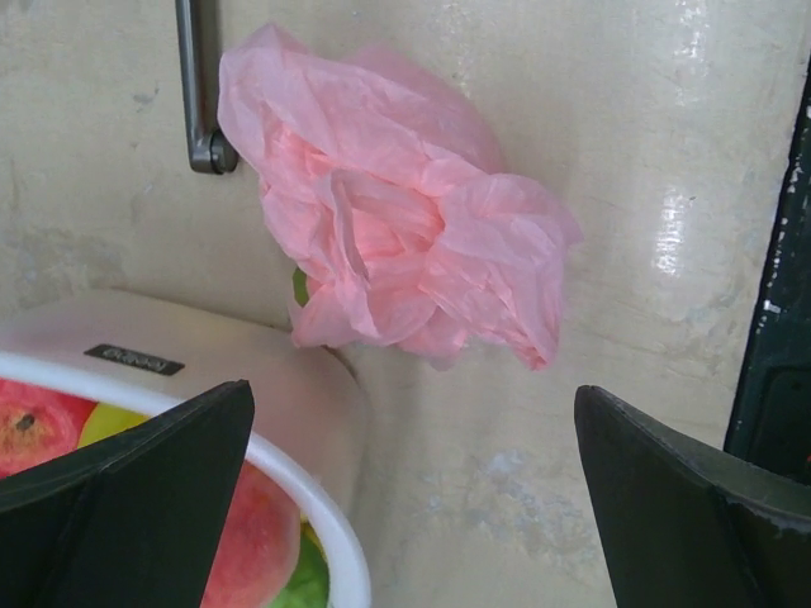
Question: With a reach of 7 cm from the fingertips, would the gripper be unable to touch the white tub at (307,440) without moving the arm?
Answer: yes

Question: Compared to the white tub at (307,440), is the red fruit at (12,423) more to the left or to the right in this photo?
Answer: left

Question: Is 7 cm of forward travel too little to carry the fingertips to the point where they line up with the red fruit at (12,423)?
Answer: no

